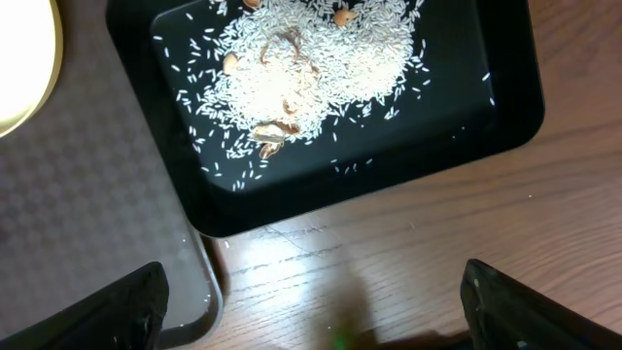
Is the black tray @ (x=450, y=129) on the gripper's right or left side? right
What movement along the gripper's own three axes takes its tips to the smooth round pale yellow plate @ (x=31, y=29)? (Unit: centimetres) left: 21.4, then up: 7.2, then forward: 19.1
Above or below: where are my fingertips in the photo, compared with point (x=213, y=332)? above
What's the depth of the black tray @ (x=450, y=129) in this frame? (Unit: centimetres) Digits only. 26.2
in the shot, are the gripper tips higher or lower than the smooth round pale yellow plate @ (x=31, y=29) lower
